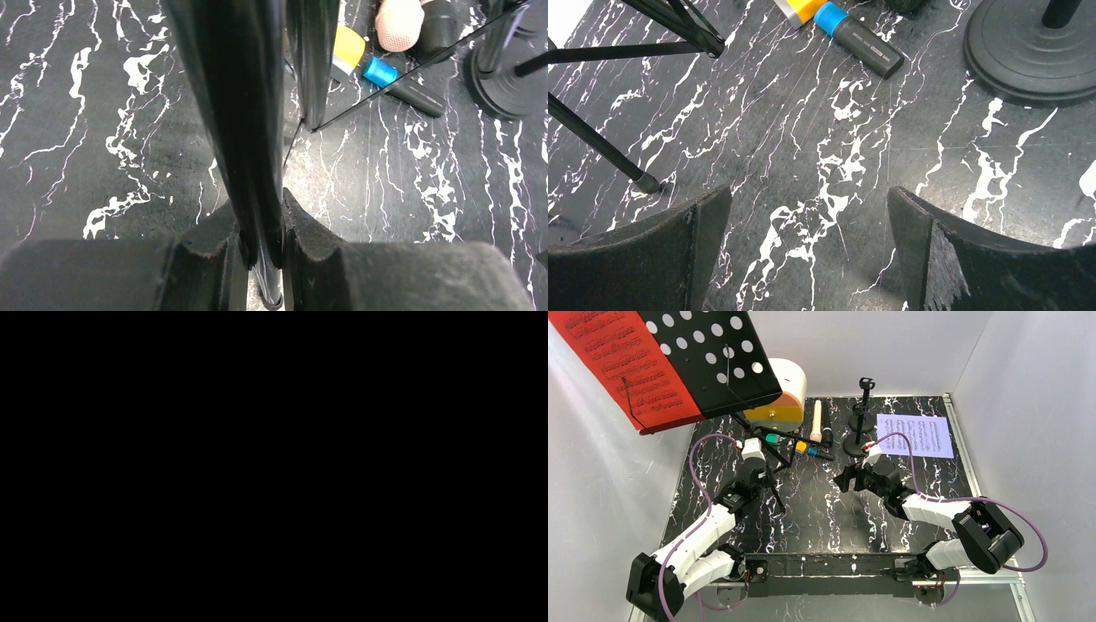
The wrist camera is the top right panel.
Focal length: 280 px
### Would moving the gripper 21 centimeters in its pointing direction leave it still before the mic holder at (1029, 58)? Reply YES or NO.
NO

### gripper has to go right for the mic holder at (1029, 58)? Reply YES or NO.
YES

